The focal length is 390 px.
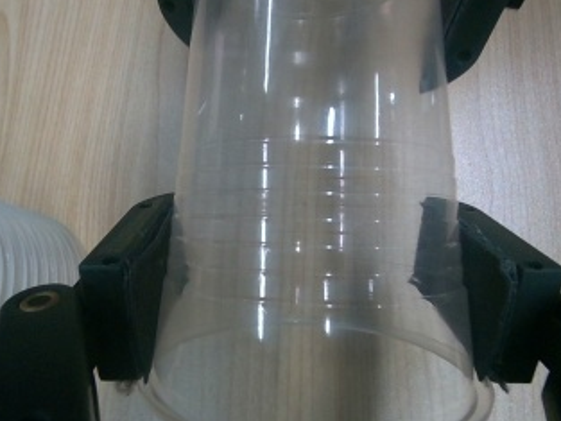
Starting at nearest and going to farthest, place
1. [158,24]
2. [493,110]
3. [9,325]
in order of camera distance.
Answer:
1. [9,325]
2. [493,110]
3. [158,24]

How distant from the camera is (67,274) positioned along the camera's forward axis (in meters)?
0.146

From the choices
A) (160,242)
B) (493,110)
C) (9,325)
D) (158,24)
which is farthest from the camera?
(158,24)

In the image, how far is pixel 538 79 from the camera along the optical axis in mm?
153

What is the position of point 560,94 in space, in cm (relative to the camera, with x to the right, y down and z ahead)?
(10.6, -4.4, 15.1)

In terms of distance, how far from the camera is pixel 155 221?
0.291ft

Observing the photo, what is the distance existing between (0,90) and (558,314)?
23.7 centimetres

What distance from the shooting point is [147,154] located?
16.7 centimetres

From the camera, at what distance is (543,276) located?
6.9 centimetres

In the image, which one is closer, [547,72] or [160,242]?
[160,242]

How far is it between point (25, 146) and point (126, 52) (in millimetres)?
65

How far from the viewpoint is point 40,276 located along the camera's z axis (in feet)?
0.433

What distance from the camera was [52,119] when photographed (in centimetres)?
17.9

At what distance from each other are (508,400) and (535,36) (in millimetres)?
137

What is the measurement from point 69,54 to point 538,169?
213 mm

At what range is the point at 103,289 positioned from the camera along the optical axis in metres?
0.070

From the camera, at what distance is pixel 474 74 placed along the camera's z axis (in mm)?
158

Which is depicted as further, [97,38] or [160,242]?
[97,38]

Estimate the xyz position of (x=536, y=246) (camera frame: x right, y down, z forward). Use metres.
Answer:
(0.089, 0.013, 0.138)

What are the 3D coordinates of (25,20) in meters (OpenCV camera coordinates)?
(-0.134, -0.100, 0.198)

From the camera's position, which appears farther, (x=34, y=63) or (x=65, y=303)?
(x=34, y=63)

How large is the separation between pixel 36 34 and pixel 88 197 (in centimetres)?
9.9

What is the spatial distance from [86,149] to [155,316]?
4.59 inches
